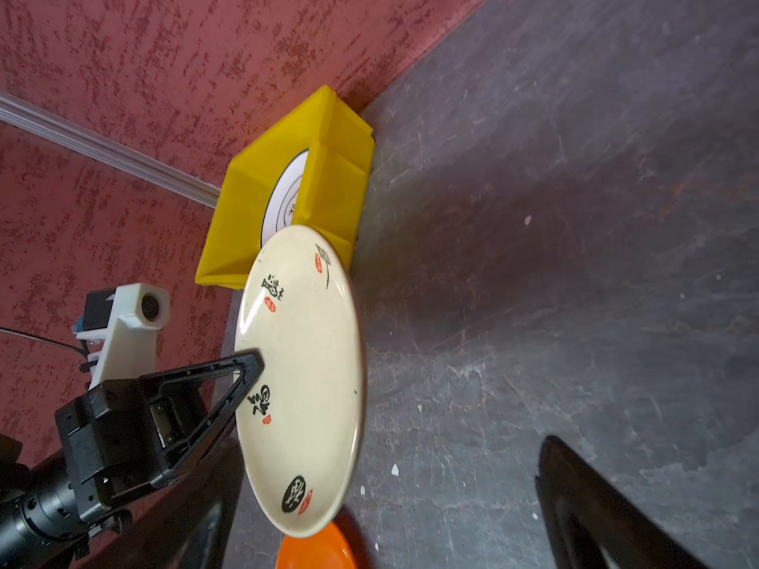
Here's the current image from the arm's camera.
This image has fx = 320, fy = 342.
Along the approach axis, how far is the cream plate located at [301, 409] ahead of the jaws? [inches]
The cream plate located at [301, 409] is 2.9 inches ahead.

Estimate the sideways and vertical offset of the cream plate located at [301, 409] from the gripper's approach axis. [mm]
The alignment correction needed for the cream plate located at [301, 409] in the end effector's frame is 48 millimetres left and 63 millimetres down.

